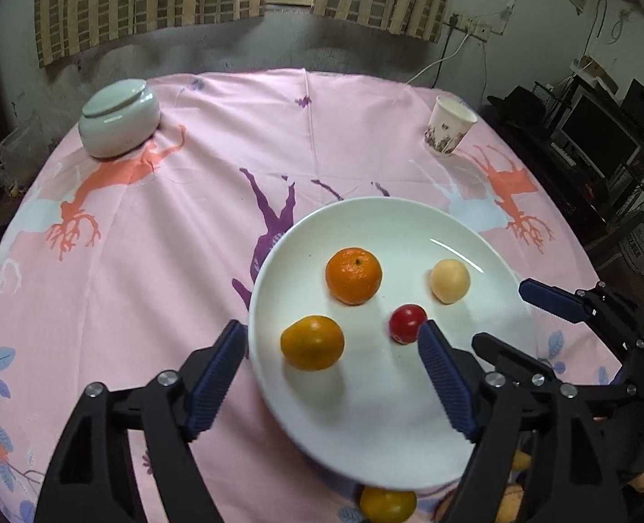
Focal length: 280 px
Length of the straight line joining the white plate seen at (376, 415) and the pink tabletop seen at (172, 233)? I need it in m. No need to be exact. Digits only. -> 0.24
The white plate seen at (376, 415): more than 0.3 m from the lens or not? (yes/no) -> No
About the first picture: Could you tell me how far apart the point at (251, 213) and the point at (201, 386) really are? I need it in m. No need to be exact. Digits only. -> 0.22
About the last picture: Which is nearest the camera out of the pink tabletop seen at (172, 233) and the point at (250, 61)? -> pink tabletop seen at (172, 233)
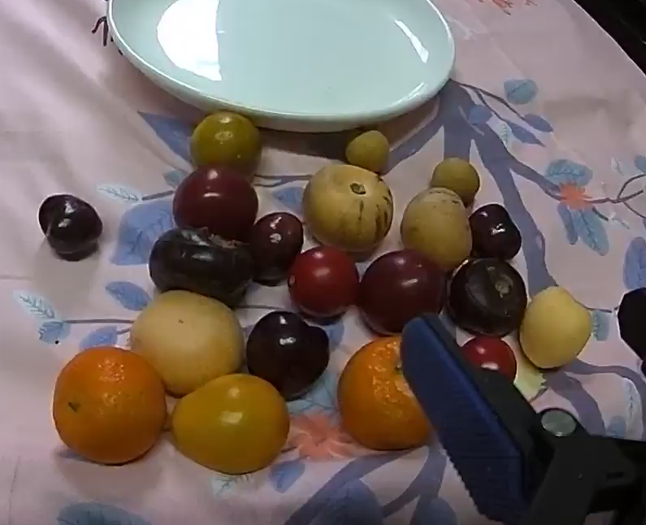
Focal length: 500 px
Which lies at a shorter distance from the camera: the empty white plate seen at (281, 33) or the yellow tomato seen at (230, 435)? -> yellow tomato
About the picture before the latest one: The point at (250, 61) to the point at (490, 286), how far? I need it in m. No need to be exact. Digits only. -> 1.03
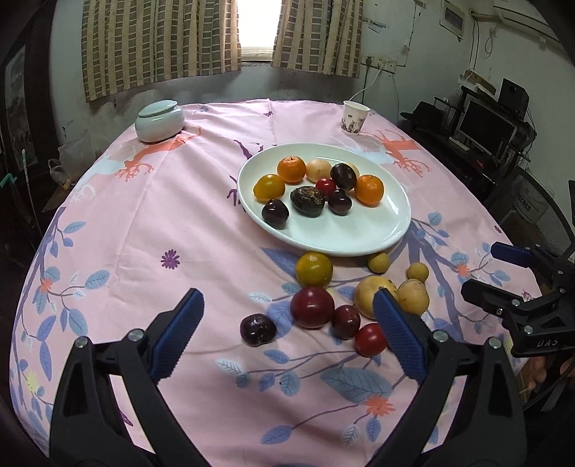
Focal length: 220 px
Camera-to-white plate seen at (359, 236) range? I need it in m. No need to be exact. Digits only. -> 0.28
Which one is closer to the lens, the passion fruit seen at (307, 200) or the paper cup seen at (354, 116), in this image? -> passion fruit
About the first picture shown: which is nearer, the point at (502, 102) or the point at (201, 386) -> point at (201, 386)
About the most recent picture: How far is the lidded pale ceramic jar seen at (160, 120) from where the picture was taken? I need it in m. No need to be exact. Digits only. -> 0.42
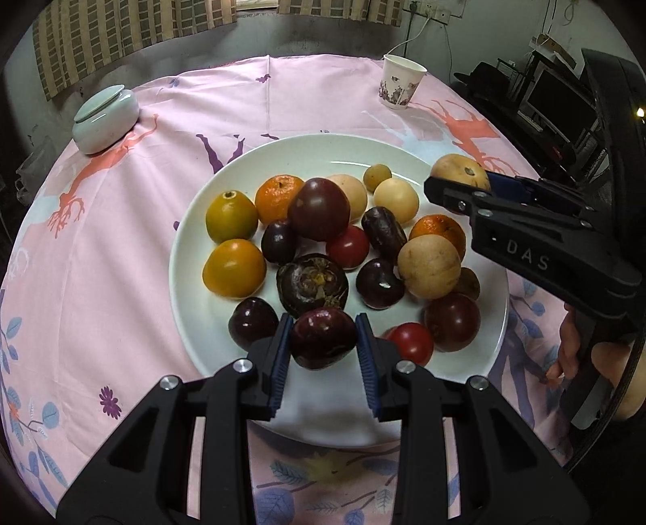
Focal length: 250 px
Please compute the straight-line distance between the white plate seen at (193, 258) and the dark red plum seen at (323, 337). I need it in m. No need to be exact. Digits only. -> 0.11
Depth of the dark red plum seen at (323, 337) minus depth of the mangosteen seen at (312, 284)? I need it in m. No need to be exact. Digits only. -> -0.05
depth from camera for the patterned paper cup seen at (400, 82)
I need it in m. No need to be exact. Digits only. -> 0.30
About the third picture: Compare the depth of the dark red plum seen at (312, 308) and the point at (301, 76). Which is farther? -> point at (301, 76)
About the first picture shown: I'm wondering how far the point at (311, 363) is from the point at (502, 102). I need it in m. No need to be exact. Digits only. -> 1.36
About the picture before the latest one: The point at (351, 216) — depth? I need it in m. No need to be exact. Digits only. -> 0.30
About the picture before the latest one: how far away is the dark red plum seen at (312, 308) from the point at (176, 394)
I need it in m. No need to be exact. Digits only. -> 0.15
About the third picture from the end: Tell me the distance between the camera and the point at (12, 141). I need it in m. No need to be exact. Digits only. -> 0.25
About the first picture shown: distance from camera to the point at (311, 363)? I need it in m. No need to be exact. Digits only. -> 0.18
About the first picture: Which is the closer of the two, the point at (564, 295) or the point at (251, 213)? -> point at (564, 295)
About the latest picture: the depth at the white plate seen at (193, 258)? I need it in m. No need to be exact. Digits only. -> 0.16
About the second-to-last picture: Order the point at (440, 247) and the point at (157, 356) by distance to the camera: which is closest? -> point at (157, 356)
